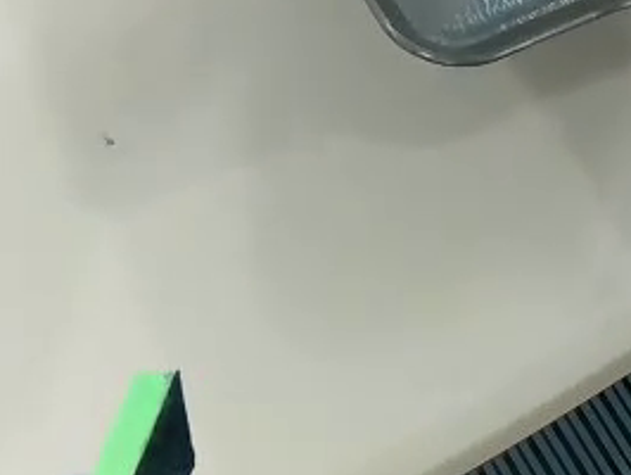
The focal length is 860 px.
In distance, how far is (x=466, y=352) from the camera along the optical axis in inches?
19.33

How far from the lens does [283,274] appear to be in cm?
51.8

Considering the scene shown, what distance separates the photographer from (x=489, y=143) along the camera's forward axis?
1.736 ft

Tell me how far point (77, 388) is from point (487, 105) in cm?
31.4

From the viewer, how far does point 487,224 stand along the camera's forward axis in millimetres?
513

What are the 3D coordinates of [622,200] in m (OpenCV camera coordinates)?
(0.190, -0.021, 0.507)

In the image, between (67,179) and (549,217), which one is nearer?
(549,217)

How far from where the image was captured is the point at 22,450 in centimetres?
50.1

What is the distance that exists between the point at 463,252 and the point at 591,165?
101 mm

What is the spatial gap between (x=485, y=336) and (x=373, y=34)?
0.215 meters

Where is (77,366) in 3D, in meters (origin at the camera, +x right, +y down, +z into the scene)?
(-0.148, 0.081, 0.513)

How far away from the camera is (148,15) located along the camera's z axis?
587 mm

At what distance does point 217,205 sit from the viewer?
53.6 cm

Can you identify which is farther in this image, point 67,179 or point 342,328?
point 67,179

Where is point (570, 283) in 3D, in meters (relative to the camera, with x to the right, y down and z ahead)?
(0.152, 0.029, 0.496)

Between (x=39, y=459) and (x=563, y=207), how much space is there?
358 mm

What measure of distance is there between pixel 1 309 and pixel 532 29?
14.70 inches

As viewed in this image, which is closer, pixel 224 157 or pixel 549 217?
pixel 549 217

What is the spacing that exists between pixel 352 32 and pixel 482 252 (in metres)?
0.176

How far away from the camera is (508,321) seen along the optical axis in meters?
0.493

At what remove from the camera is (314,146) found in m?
0.541
